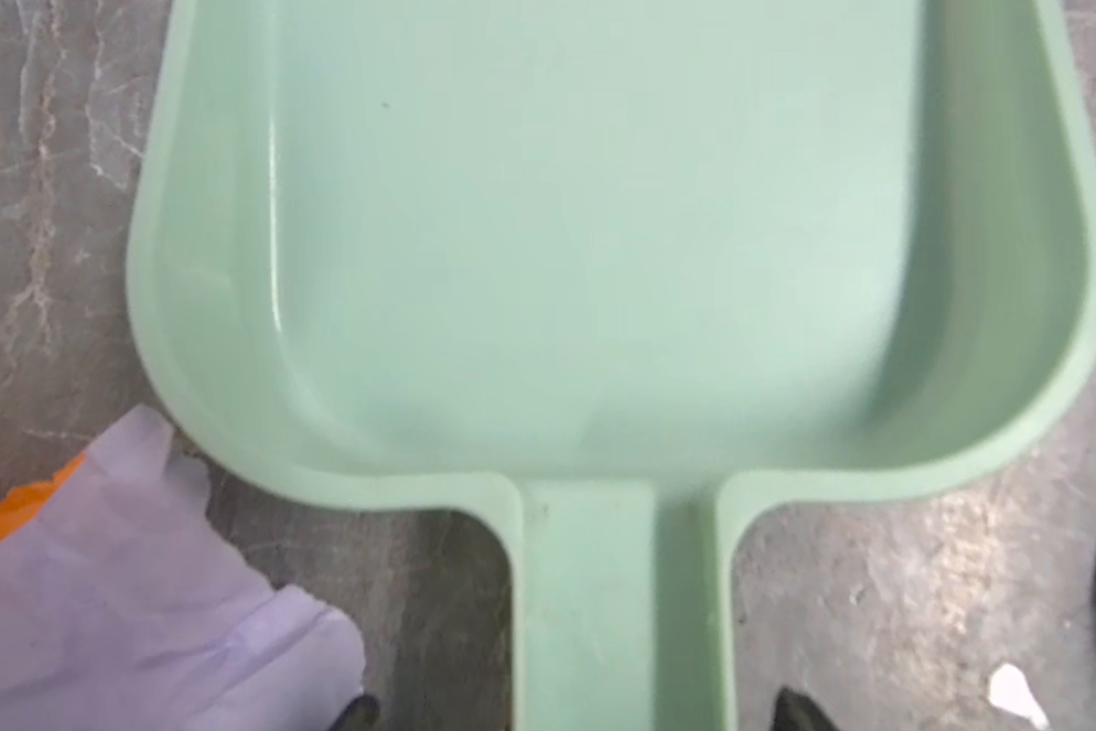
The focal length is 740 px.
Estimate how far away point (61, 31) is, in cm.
14.3
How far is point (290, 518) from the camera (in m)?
0.127
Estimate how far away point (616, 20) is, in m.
0.140
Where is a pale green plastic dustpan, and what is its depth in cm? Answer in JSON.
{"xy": [625, 232], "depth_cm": 13.3}
